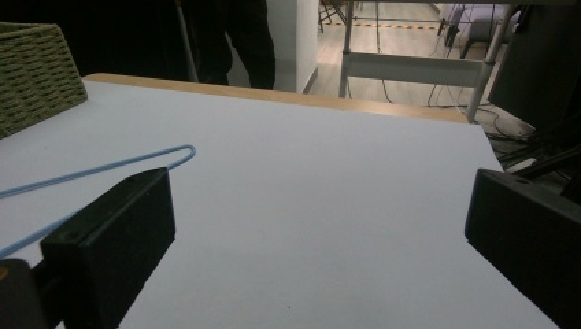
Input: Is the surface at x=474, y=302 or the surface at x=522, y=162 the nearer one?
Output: The nearer one is the surface at x=474, y=302.
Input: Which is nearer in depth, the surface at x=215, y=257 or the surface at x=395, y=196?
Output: The nearer one is the surface at x=215, y=257.
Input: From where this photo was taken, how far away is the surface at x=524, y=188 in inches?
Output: Depth: 3.1 inches.
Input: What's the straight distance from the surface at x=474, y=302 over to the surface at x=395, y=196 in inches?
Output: My estimate is 4.5 inches.
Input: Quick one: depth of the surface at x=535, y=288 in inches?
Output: 2.9 inches, roughly.
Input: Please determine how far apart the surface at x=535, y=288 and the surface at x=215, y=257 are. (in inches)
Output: That's roughly 8.4 inches.
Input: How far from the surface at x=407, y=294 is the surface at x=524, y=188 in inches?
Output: I'd say 6.4 inches.
